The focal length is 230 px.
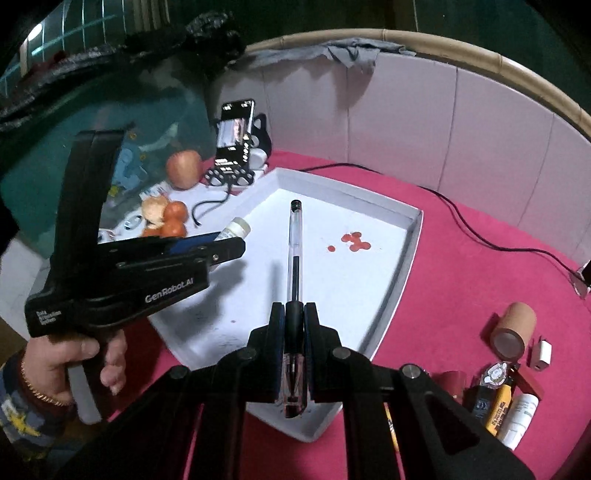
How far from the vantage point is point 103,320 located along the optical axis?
0.074 m

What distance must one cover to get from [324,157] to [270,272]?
317 millimetres

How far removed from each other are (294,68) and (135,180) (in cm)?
41.4

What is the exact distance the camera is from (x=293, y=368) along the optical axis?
104mm

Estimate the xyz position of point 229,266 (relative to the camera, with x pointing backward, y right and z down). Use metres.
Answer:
(-0.290, -0.082, 0.022)

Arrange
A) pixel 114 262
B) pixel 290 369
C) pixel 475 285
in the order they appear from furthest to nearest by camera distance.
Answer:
pixel 475 285 → pixel 114 262 → pixel 290 369

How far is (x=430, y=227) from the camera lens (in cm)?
30.8

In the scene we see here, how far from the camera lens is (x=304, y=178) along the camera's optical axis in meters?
0.362

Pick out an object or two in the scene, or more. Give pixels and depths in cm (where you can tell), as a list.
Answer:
- tan curved ledge (480,55)
- grey rag (343,50)
- lit window grid (55,26)
- table (461,266): 25.1 cm

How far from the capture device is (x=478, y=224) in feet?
0.988

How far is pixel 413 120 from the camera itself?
30.9cm

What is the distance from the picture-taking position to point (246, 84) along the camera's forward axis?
1.415 feet

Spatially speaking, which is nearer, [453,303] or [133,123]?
[453,303]

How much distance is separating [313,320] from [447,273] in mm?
238

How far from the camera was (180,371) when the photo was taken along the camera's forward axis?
6.6cm

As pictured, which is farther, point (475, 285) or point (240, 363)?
point (475, 285)

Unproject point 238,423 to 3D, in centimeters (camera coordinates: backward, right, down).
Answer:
(-4.9, -1.5, 4.9)

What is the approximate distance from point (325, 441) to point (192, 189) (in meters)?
0.487
